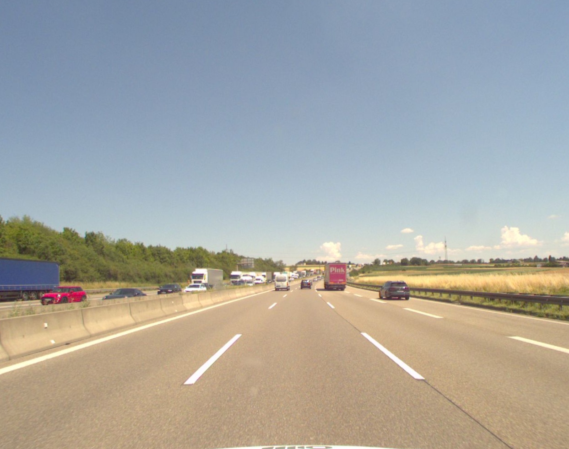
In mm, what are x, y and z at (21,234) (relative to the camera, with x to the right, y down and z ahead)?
(-39626, 1680, 67820)

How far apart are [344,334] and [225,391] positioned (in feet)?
22.5

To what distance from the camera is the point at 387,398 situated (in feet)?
17.5

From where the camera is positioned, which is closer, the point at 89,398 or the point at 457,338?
the point at 89,398

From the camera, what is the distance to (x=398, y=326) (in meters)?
14.0

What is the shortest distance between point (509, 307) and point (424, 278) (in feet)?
105

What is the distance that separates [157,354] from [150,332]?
433cm

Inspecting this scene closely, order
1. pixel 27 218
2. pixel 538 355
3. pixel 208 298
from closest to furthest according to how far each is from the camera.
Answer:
pixel 538 355 → pixel 208 298 → pixel 27 218

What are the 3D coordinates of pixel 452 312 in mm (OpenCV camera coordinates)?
(7638, 3953, 19752)

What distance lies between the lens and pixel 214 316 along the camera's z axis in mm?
18964

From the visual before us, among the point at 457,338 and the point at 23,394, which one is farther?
the point at 457,338

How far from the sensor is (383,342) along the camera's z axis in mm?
10393

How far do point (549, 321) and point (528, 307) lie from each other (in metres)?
4.28

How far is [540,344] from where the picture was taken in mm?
9814

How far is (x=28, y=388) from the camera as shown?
6.29 m

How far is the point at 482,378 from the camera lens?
642 cm

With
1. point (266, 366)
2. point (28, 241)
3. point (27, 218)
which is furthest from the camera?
point (27, 218)

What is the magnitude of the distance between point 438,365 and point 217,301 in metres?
24.5

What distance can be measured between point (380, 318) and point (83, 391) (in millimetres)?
12646

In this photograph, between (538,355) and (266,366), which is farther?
(538,355)

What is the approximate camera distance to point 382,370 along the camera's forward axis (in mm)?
7141

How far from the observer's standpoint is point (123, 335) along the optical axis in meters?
12.6

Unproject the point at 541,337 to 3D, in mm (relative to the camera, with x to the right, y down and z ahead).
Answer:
(6611, 2861, 11030)
